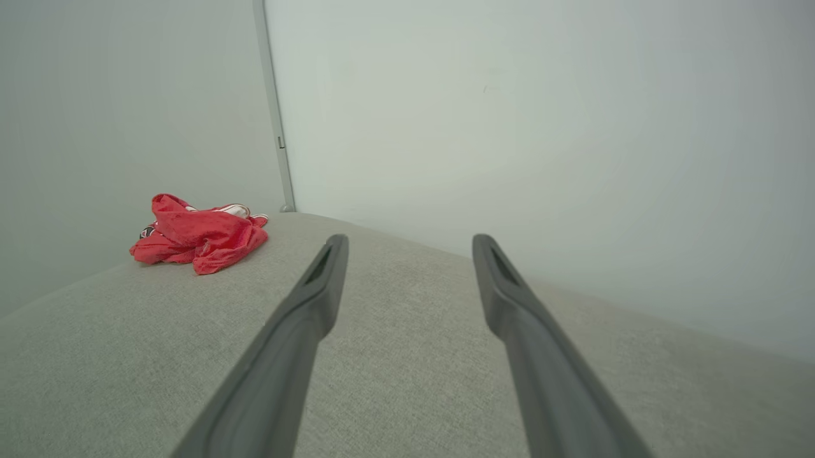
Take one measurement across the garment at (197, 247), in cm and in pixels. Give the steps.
Actual size ≈ 8.7 cm
Edge pixels: (195, 270), (203, 210)
Apparent size = √((203 - 195)² + (270 - 210)²) = 61 px
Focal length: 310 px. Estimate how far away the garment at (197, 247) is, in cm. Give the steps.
Depth = focal length · actual size / apparent size = 310 · 8.7 / 61 = 44.2 cm
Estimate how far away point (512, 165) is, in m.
0.592
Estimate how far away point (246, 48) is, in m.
0.830
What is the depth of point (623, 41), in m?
0.441
